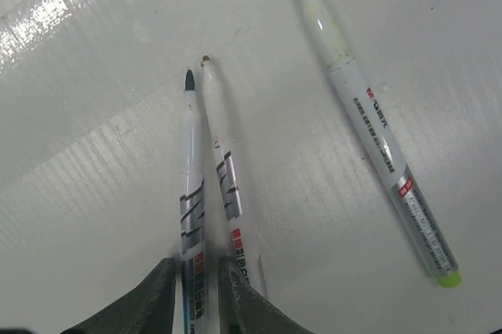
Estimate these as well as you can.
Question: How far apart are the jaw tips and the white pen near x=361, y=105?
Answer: ~0.087 m

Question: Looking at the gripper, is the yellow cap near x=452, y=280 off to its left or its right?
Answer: right

